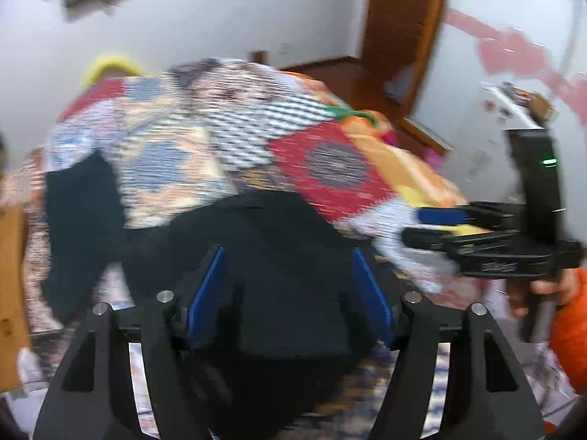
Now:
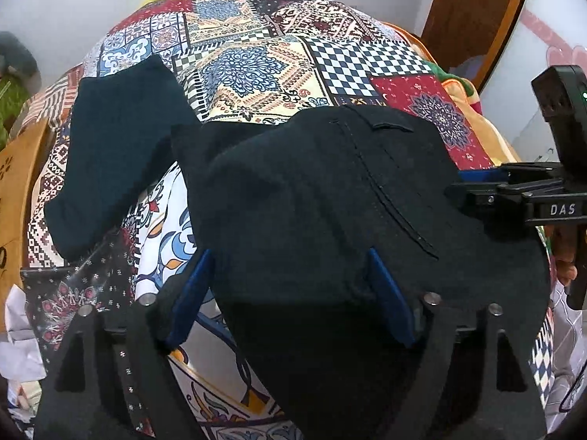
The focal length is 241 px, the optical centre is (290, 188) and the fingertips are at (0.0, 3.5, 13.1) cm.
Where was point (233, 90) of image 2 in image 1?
[144, 191]
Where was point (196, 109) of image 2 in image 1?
[123, 206]
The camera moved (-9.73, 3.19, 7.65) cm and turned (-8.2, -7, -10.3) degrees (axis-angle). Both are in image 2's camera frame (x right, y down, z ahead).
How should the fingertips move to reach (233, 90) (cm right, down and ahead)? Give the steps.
Match in image 1: (144, 191)
Lens distortion: too large to triangulate
Depth by eye ~ 23.2 cm
Right of the camera ~ -5.9 cm
Down from the camera ~ -10.3 cm
Offset = (right, down, depth) - fingertips = (-5.9, -10.3, 23.2) - (0.0, 3.5, 13.1) = (-5.9, -13.8, 10.1) cm
Is that point where the fingertips would close? no
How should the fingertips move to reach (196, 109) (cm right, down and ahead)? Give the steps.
Match in image 1: (123, 206)
Lens distortion: too large to triangulate
Depth by eye ~ 25.5 cm
Right of the camera ~ -11.0 cm
Down from the camera ~ -9.2 cm
Offset = (right, down, depth) - fingertips = (-11.0, -9.2, 25.5) - (0.0, 3.5, 13.1) = (-11.0, -12.7, 12.4) cm
Is that point where the fingertips would close? no
